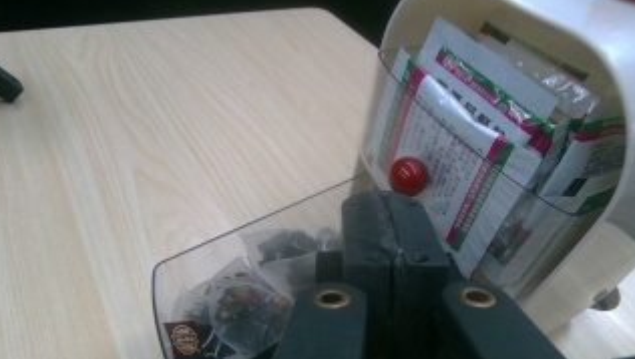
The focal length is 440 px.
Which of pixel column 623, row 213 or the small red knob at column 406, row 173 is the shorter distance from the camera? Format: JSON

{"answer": "pixel column 623, row 213"}

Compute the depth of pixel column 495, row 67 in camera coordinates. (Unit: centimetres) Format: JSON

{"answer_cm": 17.9}

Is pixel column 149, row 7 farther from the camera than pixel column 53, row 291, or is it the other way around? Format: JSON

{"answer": "pixel column 149, row 7"}

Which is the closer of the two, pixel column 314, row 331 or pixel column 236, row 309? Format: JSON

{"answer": "pixel column 314, row 331"}

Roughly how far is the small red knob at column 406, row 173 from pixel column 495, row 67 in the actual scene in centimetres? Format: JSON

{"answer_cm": 5.7}

